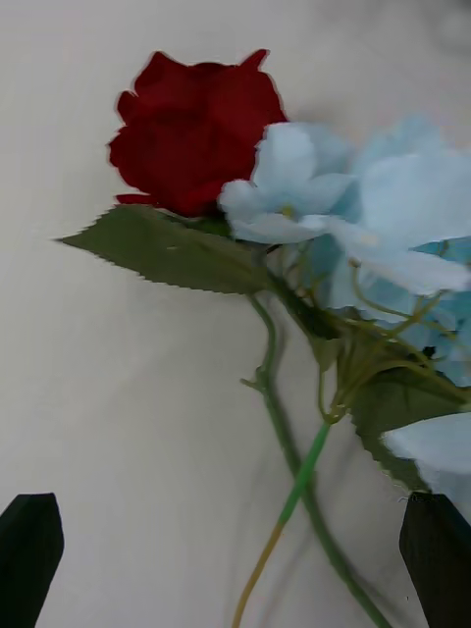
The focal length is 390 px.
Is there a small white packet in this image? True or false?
false
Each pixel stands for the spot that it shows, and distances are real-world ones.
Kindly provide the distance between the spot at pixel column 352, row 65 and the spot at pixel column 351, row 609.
0.283 m
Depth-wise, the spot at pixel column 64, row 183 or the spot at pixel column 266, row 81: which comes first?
the spot at pixel column 266, row 81
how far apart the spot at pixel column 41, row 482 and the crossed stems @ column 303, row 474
0.149 m
